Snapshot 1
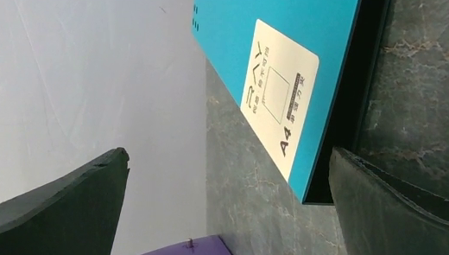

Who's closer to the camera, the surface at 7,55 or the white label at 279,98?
The white label at 279,98.
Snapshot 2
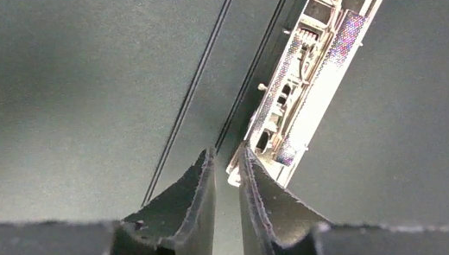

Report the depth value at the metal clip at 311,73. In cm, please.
Roughly 15.2 cm.
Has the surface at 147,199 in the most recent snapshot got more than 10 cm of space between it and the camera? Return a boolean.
True
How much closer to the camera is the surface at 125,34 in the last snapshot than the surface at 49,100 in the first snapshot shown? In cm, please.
33.7 cm.
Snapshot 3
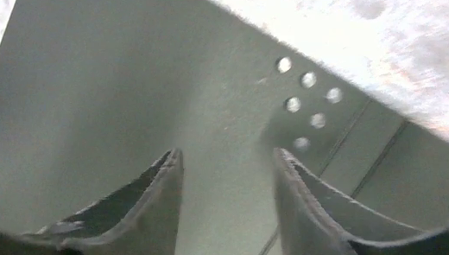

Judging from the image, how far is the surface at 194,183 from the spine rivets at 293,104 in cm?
Roughly 7.5 cm.
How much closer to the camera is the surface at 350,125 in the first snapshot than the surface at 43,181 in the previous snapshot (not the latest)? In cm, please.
2.4 cm.
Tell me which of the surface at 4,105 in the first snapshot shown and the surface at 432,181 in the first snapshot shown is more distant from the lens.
The surface at 4,105 in the first snapshot shown.
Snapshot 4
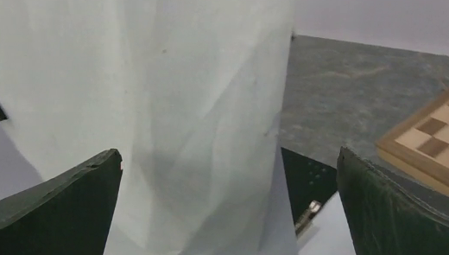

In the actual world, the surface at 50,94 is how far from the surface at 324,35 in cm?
Roughly 85.0 cm.
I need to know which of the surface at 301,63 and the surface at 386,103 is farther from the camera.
The surface at 301,63.
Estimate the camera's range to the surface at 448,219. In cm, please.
Roughly 7.7 cm.
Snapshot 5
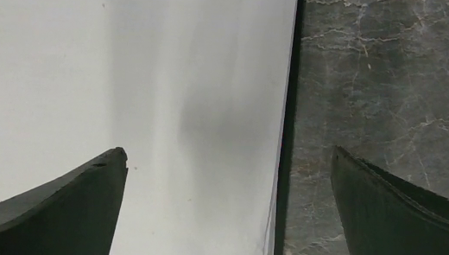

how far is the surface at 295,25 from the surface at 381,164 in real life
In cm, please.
Roughly 7.9 cm.
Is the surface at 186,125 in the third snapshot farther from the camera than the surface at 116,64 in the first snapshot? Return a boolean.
False
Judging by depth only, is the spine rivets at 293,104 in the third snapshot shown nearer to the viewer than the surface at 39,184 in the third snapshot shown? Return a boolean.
True
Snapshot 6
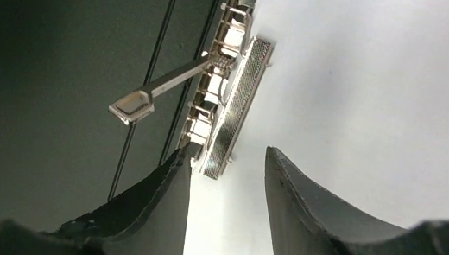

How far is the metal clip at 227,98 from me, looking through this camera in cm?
Roughly 18.2 cm.
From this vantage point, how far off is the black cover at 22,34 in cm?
Roughly 19.7 cm.
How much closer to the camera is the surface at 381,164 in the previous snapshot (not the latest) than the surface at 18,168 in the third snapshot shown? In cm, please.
9.6 cm.
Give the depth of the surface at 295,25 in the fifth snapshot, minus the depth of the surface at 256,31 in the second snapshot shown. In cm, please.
2.3 cm.
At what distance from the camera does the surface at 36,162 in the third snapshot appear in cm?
Roughly 26.9 cm.
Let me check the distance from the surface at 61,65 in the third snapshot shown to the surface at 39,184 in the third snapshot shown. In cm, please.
Roughly 8.8 cm.
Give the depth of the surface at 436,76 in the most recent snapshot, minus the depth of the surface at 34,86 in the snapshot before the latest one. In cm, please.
-4.3 cm.
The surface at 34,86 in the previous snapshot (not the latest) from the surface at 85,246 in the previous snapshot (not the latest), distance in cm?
Roughly 12.8 cm.
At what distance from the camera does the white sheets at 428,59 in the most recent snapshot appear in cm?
Roughly 16.1 cm.
